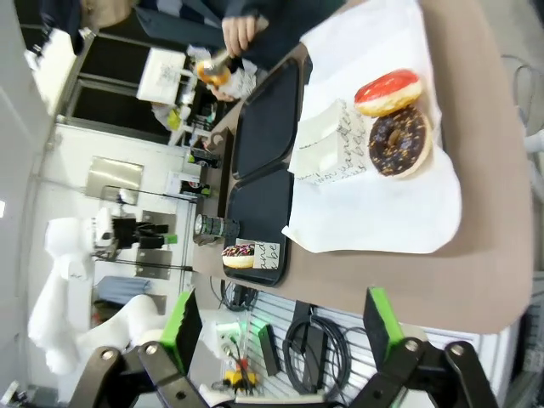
> am i right that the spot at pixel 115,269 is further from camera than the spot at pixel 484,300
Yes or no?
Yes.
> am i right that the spot at pixel 32,289 is further from camera than the spot at pixel 475,201
Yes or no?
Yes.
> am i right that the spot at pixel 371,127 is further from camera than the spot at pixel 82,189
Yes or no?
No.
> How far is the spot at pixel 484,300 located from the spot at pixel 371,127 (centimeters)? No need to be exact. Leave out the unit.
28
> What distance separates the spot at pixel 418,228 from the camera (centimeters)? No need to be exact. Leave out the unit.
33
> Quick check: how far is the spot at pixel 82,189 from the spot at pixel 115,269 (centimeters)? No need to be exact. Leave out the unit.
98
> Based on this photo, what's the distance between the spot at pixel 418,228 and the spot at pixel 32,289 (centimeters)? No need to be exact. Leave out the unit.
360
